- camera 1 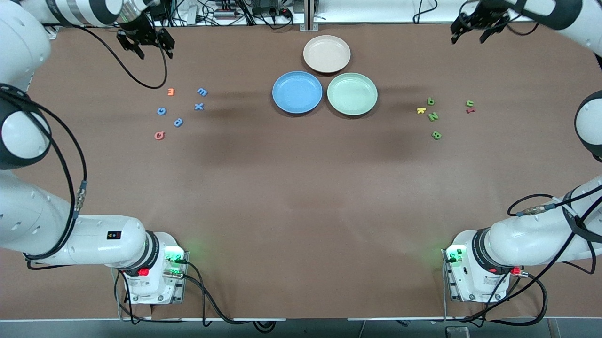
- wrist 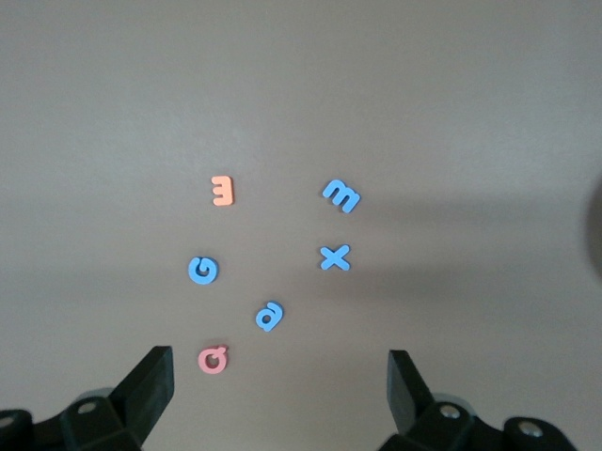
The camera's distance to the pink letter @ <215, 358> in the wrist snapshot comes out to 17.0 inches.
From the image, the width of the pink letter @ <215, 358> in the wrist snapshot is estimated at 1.4 inches.
